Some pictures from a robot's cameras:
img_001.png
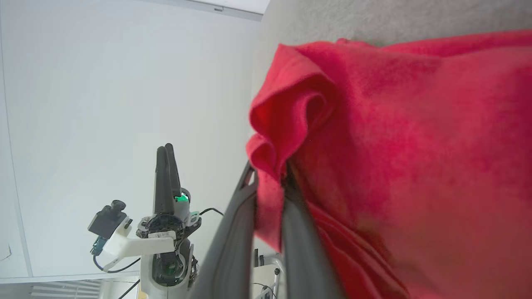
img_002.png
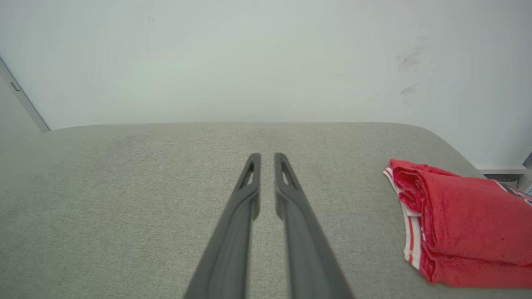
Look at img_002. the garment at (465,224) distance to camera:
20.9 centimeters.
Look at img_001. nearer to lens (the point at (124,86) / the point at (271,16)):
The point at (271,16).
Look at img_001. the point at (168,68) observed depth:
71.5 centimeters.
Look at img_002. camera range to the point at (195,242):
24.4 centimeters.
